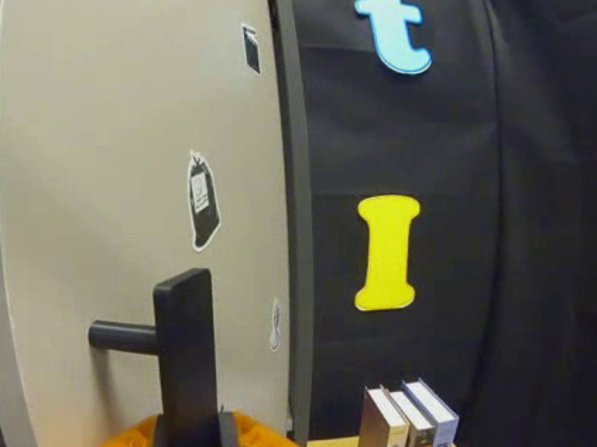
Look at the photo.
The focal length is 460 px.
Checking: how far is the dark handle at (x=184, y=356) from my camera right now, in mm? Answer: about 124 mm
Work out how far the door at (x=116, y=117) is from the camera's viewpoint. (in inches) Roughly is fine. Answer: about 6 in
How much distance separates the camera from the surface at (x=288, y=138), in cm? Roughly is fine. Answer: about 42 cm
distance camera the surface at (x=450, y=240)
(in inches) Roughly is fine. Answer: about 47 in
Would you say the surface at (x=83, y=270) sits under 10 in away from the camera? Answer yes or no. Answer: yes
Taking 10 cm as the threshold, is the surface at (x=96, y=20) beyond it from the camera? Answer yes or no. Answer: yes
